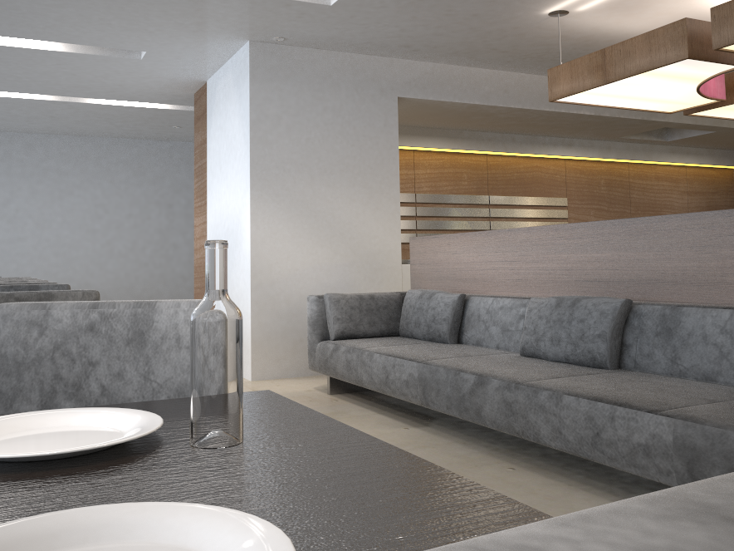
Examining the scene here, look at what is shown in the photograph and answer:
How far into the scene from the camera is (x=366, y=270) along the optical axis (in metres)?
5.76

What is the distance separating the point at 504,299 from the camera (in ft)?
13.5

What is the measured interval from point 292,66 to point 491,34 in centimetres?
152

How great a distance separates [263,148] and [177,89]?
189 cm

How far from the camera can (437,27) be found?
201 inches

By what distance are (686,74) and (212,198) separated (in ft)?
12.6

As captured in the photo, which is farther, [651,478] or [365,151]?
[365,151]

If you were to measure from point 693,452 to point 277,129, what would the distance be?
3952 millimetres

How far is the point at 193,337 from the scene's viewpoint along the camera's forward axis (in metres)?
0.72

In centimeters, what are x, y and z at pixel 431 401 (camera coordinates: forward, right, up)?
(352, 30, -59)

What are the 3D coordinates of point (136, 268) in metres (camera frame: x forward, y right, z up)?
(9.37, -2.94, 0.09)

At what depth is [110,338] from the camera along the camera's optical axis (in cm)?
107

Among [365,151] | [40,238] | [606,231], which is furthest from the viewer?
[40,238]

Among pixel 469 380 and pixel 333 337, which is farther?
pixel 333 337

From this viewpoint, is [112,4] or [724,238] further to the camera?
[112,4]

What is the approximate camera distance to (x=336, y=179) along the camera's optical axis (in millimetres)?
5646

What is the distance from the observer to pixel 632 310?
3.26 metres

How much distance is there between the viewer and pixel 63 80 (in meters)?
6.34

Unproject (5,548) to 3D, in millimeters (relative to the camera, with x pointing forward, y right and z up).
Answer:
(448, -213, -160)

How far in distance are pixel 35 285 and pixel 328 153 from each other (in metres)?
3.17

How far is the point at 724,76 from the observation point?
197 inches

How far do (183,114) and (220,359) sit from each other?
7629 millimetres

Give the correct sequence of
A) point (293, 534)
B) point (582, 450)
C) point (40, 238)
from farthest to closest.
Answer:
point (40, 238), point (582, 450), point (293, 534)
